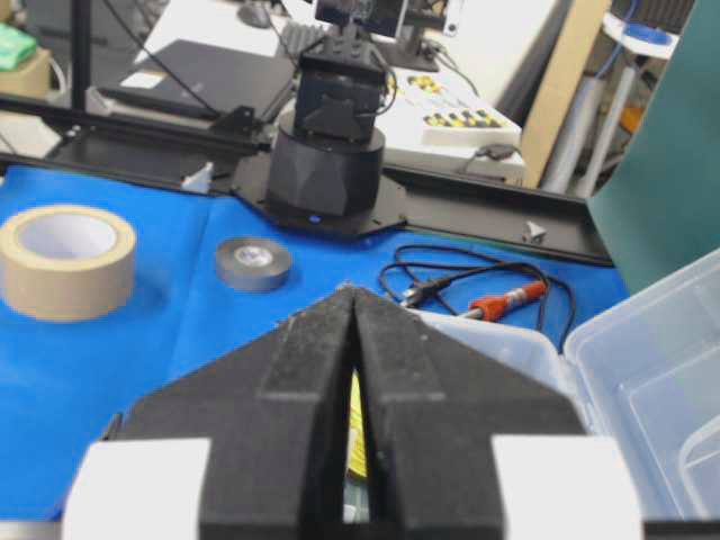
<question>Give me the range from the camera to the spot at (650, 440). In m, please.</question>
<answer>0.53 m</answer>
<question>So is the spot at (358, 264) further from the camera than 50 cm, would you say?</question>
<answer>yes</answer>
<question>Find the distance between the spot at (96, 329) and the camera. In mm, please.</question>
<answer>583 mm</answer>
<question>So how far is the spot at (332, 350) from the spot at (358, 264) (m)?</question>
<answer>0.63 m</answer>
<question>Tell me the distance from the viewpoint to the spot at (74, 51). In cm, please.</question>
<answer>92 cm</answer>
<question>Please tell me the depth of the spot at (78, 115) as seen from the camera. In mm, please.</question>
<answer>920 mm</answer>
